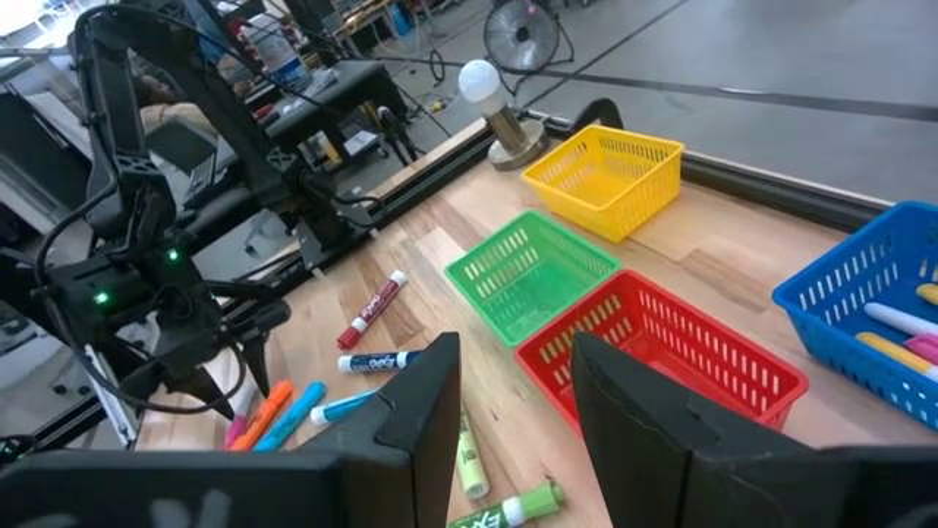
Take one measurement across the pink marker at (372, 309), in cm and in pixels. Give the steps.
True span ≈ 11.9 cm
Opposite edges: (342, 347), (403, 272)
Span in the image = √((403 − 342)² + (347 − 272)²) = 97 px
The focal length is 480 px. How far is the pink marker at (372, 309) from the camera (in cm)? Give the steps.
Distance = focal length × true span ÷ span in the image = 480 × 11.9 ÷ 97 = 58.9 cm
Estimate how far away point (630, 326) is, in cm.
37.9
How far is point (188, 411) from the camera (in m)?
0.53
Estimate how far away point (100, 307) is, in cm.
43.9
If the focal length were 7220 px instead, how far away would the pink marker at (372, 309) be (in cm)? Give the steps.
Distance = focal length × true span ÷ span in the image = 7220 × 11.9 ÷ 97 = 885.8 cm
